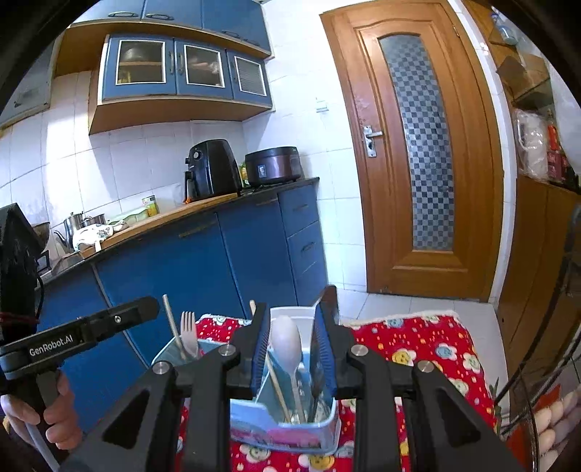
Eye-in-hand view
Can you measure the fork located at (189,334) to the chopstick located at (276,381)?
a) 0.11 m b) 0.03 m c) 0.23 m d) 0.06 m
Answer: a)
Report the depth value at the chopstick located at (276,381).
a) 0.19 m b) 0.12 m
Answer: a)
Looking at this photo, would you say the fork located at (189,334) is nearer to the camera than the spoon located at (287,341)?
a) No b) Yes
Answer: a)
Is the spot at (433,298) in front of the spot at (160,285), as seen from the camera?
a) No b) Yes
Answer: a)
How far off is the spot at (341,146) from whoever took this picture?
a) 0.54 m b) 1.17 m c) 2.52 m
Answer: b)
